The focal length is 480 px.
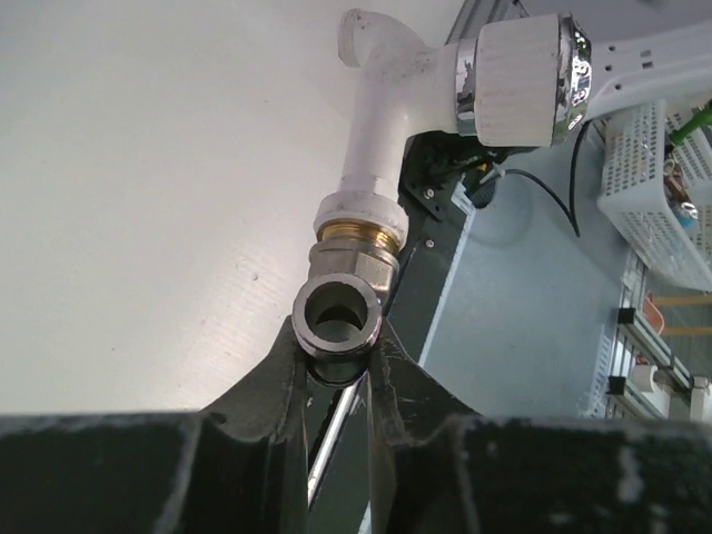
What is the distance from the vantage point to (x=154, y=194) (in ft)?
1.131

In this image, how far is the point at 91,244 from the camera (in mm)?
315

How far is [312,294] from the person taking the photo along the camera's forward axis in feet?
0.361

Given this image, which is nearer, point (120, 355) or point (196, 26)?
point (120, 355)

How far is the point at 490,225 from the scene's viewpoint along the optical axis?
0.594m

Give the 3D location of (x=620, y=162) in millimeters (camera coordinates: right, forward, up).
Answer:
(425, 773, 167)

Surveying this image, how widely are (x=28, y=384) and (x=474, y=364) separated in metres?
0.423

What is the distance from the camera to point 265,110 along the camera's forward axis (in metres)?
0.412

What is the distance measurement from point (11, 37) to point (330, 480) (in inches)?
15.68

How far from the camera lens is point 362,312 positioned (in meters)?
0.114

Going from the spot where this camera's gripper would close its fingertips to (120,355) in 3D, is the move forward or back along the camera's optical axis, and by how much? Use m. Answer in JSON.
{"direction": "forward", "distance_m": 0.169}

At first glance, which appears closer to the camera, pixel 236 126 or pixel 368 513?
pixel 236 126

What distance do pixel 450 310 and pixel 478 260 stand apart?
8.3 centimetres

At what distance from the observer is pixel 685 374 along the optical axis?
0.882 m

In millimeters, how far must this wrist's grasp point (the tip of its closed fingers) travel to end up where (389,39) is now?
98

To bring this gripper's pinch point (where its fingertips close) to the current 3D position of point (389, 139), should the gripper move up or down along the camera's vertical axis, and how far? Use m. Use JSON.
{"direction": "up", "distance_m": 0.058}

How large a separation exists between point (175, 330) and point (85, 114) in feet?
0.531

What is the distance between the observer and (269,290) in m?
0.395

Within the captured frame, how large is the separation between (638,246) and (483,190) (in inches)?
16.40

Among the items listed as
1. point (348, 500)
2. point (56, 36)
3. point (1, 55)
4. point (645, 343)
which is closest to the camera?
point (1, 55)

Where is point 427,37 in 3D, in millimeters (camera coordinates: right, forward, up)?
(85, 566, 272)

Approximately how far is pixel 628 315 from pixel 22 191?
0.819 m

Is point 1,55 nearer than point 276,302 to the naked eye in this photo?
Yes

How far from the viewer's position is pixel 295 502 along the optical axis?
0.069 m

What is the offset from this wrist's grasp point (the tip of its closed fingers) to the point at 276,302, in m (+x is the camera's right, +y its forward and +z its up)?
(-0.062, 0.248, -0.011)

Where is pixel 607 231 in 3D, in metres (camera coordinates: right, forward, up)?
(0.419, 0.799, 0.058)

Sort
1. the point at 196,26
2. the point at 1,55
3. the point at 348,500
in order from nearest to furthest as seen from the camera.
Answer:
the point at 1,55, the point at 196,26, the point at 348,500
